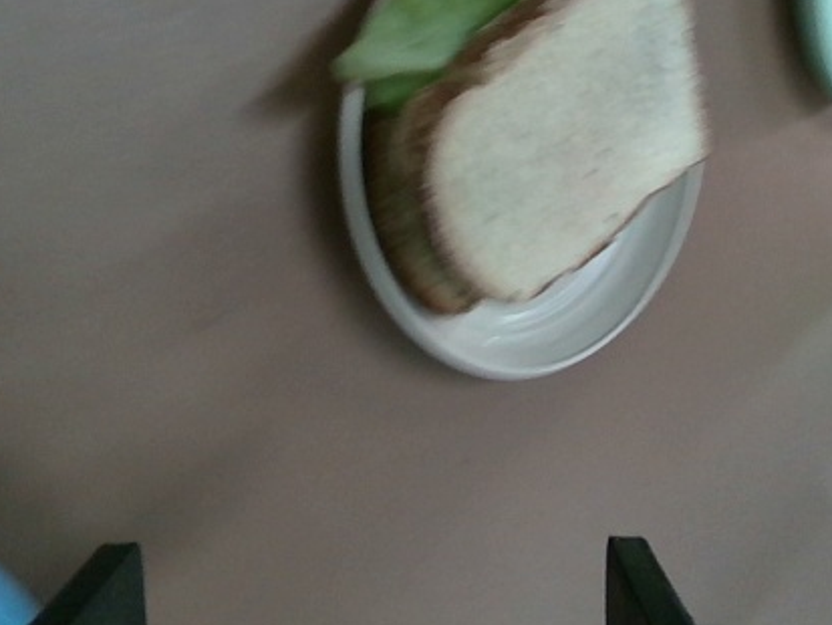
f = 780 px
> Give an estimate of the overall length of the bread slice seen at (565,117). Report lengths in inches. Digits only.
6.0
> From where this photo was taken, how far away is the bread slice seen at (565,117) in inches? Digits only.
11.6
